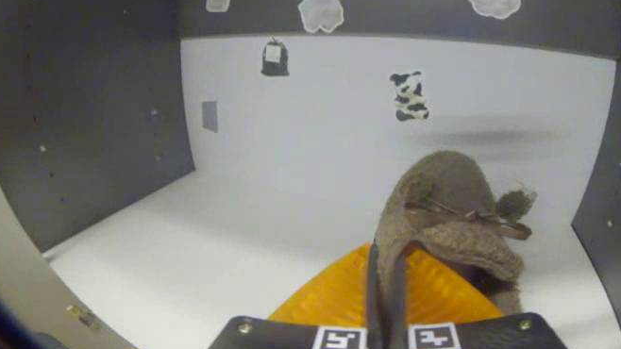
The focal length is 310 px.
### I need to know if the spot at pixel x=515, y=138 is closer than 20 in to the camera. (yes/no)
yes

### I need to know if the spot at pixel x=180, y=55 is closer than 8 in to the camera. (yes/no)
no

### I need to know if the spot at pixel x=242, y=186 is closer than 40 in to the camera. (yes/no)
yes

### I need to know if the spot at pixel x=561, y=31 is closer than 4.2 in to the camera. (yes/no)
no

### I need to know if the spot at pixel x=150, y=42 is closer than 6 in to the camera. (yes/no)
no

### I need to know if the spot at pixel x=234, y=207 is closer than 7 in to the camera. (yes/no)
no

